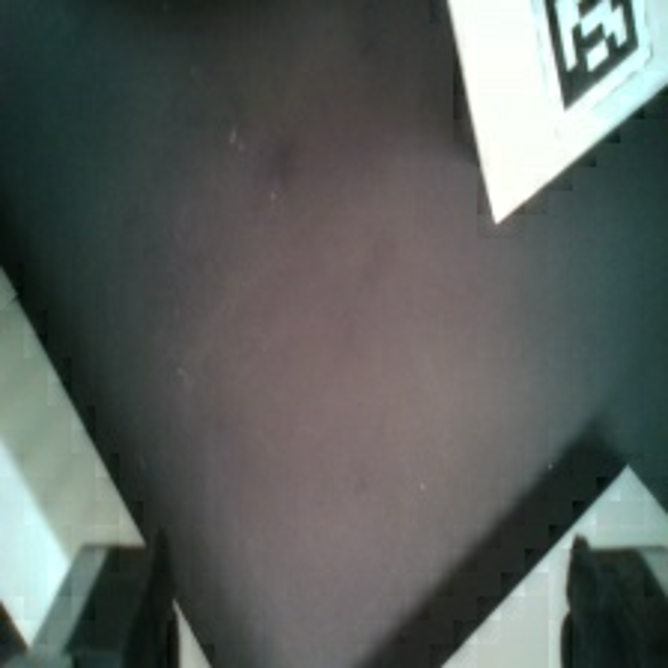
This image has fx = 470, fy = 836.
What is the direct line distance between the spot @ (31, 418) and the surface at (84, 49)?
6.3 centimetres.
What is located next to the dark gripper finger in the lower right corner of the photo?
A pale, white-looking object is next to that finger.
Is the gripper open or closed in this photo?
Open
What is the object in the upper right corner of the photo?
A white piece bearing a black-and-white square marker
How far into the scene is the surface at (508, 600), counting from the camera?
17.6 centimetres.
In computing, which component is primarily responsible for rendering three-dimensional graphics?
The graphics processing unit (GPU)
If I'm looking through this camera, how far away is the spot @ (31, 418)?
13.8 centimetres.
